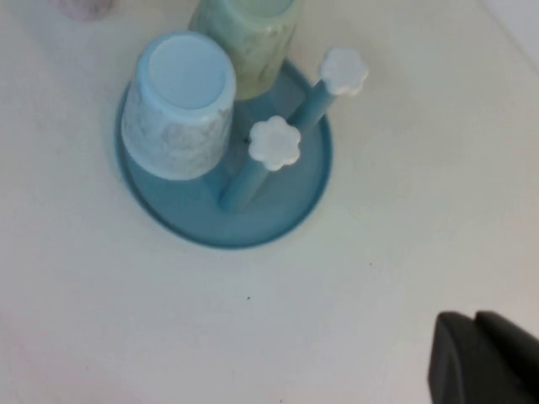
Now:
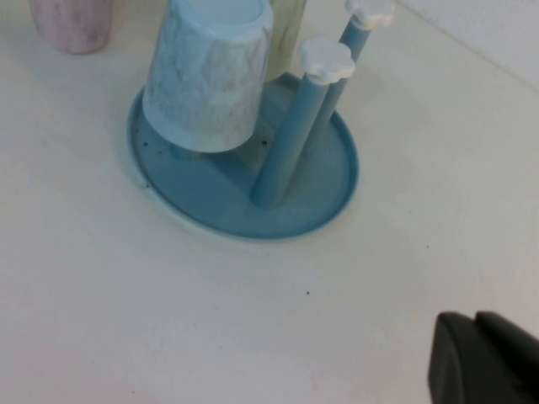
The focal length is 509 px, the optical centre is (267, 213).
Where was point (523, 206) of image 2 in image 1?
[484, 230]
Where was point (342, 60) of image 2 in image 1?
[287, 151]
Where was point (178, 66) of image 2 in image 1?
[141, 126]
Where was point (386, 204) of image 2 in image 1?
[347, 217]
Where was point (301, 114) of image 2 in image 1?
[254, 174]
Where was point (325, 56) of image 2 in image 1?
[273, 145]
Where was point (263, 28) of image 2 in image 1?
[219, 110]
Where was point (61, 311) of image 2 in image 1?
[37, 292]
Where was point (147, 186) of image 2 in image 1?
[124, 181]
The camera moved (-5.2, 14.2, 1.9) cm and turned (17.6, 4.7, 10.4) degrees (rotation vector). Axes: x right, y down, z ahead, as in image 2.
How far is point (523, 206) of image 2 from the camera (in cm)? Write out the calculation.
Match in image 1: (484, 230)
Lens distortion: small
Without the rotation = (484, 230) rotated by (-17.6, -4.7, -10.4) degrees = (459, 352)
Parallax in y = 352 - 206 = 146 px
Pixels from centre = 352 - 213 = 139 px
Depth = (focal length * move down - pixels from centre * move ahead) / parallax = (509 * 14.2 - 139 * 1.9) / 146 = (7227.8 - 264.1) / 146 = 6963.7 / 146 = 47.7 cm
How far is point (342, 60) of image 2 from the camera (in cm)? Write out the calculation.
Match in image 1: (287, 151)
Lens distortion: small
Without the rotation = (287, 151) rotated by (-17.6, -4.7, -10.4) degrees = (248, 309)
Parallax in y = 309 - 60 = 249 px
Pixels from centre = 309 - 213 = 96 px
Depth = (focal length * move down - pixels from centre * move ahead) / parallax = (509 * 14.2 - 96 * 1.9) / 249 = (7227.8 - 182.4) / 249 = 7045.4 / 249 = 28.3 cm
